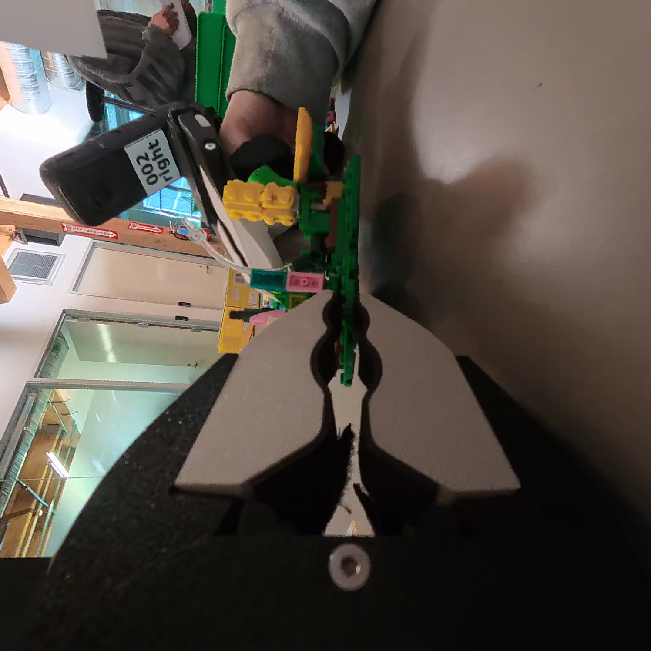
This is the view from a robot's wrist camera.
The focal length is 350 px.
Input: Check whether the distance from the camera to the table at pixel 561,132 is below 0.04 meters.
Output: No.
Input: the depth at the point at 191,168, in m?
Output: About 0.230 meters.
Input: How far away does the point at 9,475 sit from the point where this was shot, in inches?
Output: Around 131.8 inches.
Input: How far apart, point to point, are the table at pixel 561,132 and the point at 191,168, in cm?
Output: Straight line: 21.0 centimeters.
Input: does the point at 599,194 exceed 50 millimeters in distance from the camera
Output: Yes.
